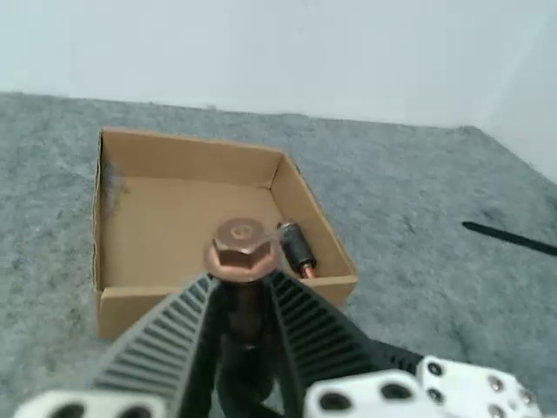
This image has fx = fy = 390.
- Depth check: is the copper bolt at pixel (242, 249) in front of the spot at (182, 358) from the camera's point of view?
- No
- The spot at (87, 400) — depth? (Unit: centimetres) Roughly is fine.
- About 7 cm.
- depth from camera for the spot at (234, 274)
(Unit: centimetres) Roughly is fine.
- The spot at (234, 274) sits about 11 cm away.
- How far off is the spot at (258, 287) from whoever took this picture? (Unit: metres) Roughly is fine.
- 0.12 m from the camera.
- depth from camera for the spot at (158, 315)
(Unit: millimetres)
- That's 100 mm.
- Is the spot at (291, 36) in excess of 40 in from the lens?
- No
